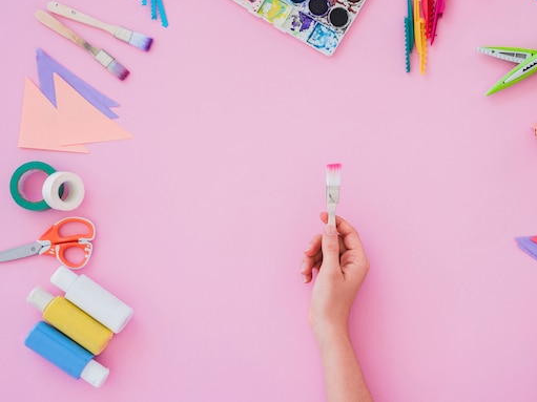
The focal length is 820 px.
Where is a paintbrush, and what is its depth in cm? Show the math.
Pixel: (103, 26)
Edges: (48, 4), (150, 44)
Apparent size = √((150 − 48)² + (44 − 4)²) = 110 px
Actual size ≈ 15.9 cm
Distance from the camera = focal length × actual size / apparent size = 820 × 15.9 / 110 = 118.5 cm
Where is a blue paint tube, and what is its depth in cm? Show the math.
Pixel: (65, 354)
Edges: (29, 331), (104, 380)
Apparent size = √((104 − 29)² + (380 − 331)²) = 90 px
Actual size ≈ 12.2 cm
Distance from the camera = focal length × actual size / apparent size = 820 × 12.2 / 90 = 111.2 cm
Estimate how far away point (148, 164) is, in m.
1.191
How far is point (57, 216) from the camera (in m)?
1.182
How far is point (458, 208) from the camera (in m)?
1.179
